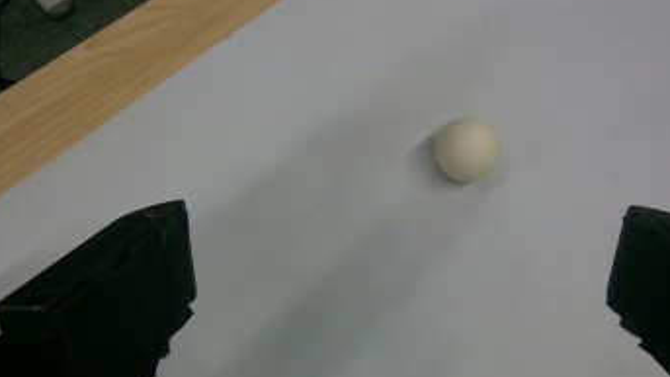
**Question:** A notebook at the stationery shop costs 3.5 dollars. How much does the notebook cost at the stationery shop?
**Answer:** The notebook costs 3.5 dollars.

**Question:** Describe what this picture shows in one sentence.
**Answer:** A small cream-coloured ball rests on a white surface with a light wooden edge, with two dark gripper fingers at the sides of the view.

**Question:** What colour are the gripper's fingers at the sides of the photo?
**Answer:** Black

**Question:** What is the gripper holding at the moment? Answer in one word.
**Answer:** Nothing

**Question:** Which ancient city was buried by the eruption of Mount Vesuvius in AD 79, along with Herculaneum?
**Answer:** Pompeii

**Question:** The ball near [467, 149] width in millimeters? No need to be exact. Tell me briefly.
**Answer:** About 41 mm, judging by the image.

